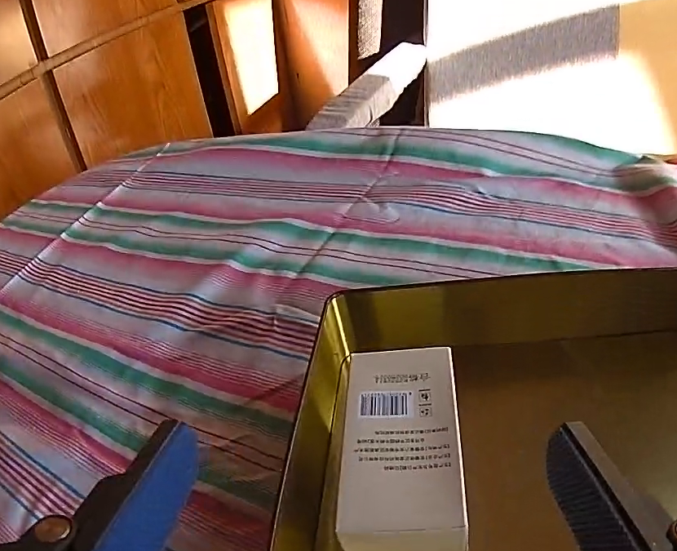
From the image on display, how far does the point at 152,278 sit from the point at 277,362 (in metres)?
0.17

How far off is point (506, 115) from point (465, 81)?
108mm

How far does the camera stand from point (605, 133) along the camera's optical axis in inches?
32.85

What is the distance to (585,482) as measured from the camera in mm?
88

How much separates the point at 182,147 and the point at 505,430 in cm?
55.0

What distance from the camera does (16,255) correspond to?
51.8 centimetres

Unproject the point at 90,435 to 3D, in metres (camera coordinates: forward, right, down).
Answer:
(0.297, -0.168, 0.106)

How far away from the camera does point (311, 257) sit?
0.41 m

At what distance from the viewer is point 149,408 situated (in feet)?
1.02

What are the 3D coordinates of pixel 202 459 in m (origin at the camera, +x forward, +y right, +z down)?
(0.277, -0.082, 0.109)

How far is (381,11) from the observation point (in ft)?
3.26

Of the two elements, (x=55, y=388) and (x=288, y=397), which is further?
(x=55, y=388)

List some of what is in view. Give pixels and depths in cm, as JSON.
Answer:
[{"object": "flat white barcoded carton", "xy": [404, 456], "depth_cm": 19.7}]

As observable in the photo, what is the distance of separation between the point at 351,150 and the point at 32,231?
41.6 cm

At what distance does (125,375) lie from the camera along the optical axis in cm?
33.7

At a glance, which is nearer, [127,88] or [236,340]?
[236,340]

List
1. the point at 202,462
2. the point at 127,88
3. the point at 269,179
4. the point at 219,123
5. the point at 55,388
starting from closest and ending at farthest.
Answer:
the point at 202,462
the point at 55,388
the point at 269,179
the point at 127,88
the point at 219,123

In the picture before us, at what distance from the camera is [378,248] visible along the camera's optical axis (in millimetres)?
400
